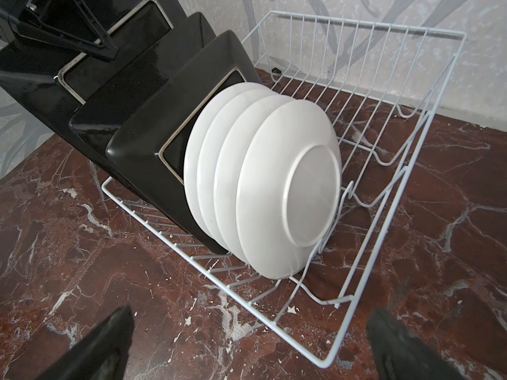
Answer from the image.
- Would the part of the outermost black plate @ [146, 146] be in the half of this photo touching the neighbouring image if the neighbour went on the left?
[a] yes
[b] no
- a
- Someone sharing the camera's viewpoint is told to glance toward the outermost black plate @ [146, 146]. With 12 o'clock straight ahead, should they glance nearer 3 o'clock or 9 o'clock?
[a] 9 o'clock
[b] 3 o'clock
- a
